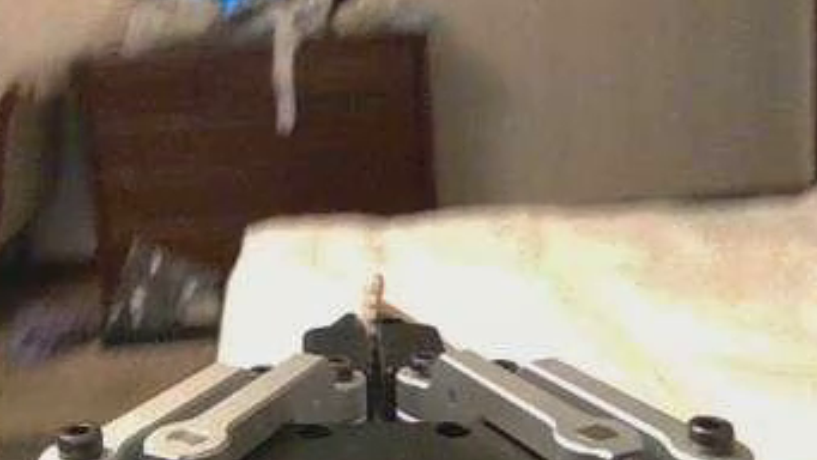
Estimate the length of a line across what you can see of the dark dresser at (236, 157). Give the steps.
Physical span ≈ 114.7 cm
Edge pixels: (91, 176), (431, 132)
Span in the image = √((431 - 91)² + (176 - 132)²) = 343 px
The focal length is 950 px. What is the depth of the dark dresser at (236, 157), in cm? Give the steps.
Depth = focal length × physical span / span in the image = 950 × 114.7 / 343 = 317.7 cm
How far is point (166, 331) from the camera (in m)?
2.992
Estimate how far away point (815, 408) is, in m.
0.922
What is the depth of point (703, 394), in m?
0.970
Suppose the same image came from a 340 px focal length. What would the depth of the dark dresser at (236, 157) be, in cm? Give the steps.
Depth = focal length × physical span / span in the image = 340 × 114.7 / 343 = 113.7 cm
